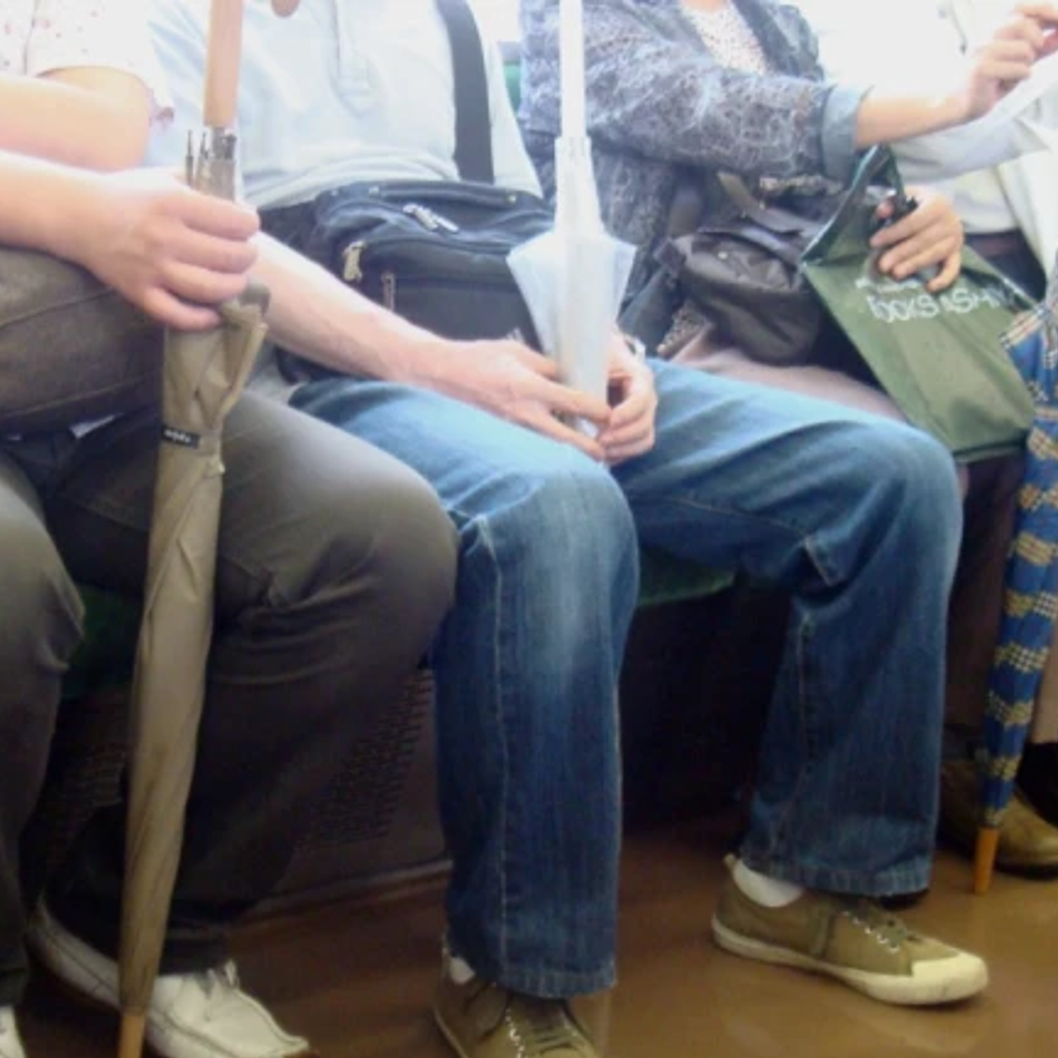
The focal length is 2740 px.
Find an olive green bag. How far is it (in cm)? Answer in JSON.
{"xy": [934, 331], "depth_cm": 274.7}
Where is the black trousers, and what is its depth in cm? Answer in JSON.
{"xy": [20, 626], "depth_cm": 205.8}
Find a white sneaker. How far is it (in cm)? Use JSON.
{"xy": [186, 1017], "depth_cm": 228.4}
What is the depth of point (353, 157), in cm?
257.5
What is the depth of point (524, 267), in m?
2.47
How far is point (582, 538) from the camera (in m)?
2.26
